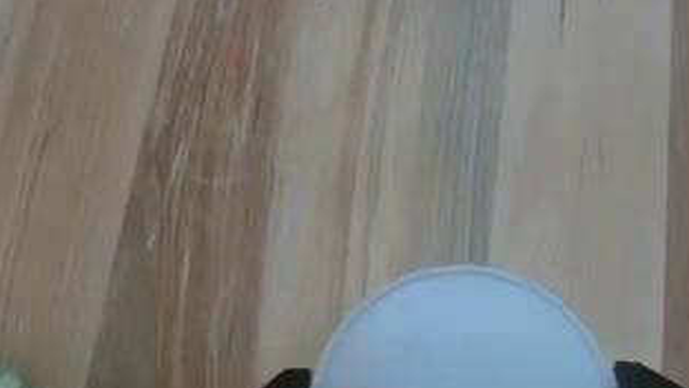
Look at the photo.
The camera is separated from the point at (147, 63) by 0.187 meters.
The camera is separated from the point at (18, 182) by 0.174 meters.
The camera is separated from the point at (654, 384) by 0.089 meters.
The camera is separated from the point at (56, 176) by 0.175 meters.
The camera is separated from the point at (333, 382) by 0.094 meters.
